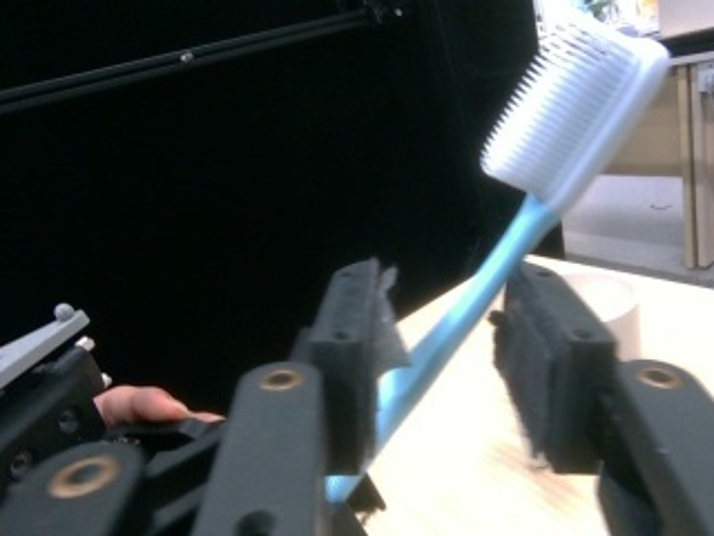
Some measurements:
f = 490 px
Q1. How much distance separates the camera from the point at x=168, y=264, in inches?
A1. 33.3 inches.

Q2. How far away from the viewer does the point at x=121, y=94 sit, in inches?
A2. 30.6 inches.

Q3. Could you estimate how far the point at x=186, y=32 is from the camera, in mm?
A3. 813 millimeters.

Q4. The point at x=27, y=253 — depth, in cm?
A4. 75.3 centimeters.

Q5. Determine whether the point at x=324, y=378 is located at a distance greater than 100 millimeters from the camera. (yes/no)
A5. No.

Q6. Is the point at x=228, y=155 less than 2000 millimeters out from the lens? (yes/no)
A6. Yes.

